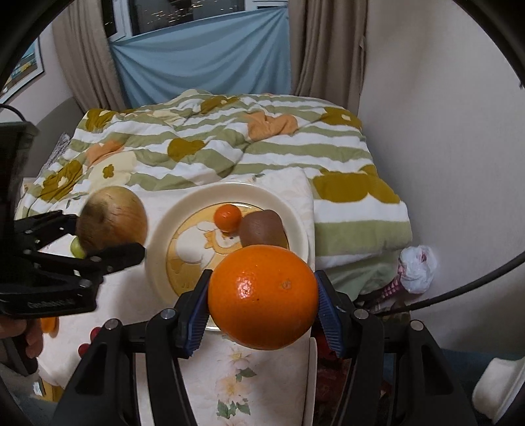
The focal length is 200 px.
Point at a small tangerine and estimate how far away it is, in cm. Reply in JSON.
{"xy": [227, 217], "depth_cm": 24.9}
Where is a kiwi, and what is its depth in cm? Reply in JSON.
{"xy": [262, 229], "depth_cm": 22.5}
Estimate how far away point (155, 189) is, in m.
0.54
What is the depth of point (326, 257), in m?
0.43
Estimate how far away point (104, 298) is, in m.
0.22
